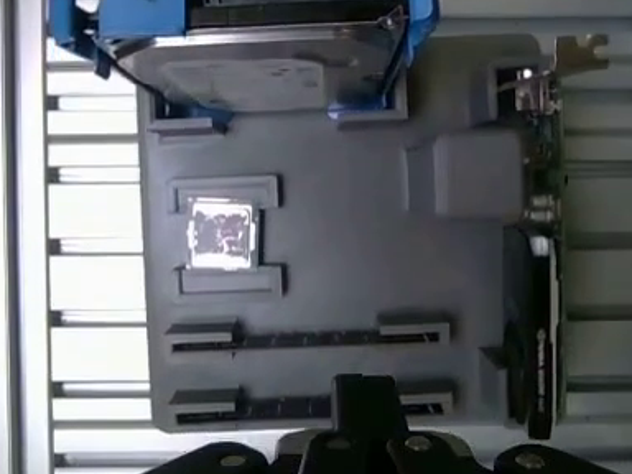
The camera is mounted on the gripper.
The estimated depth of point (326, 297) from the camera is 14 in.
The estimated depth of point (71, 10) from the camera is 7 in.
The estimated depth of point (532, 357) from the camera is 11 in.
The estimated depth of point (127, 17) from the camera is 8 in.
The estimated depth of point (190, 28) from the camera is 8 in.
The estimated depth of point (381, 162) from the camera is 14 in.
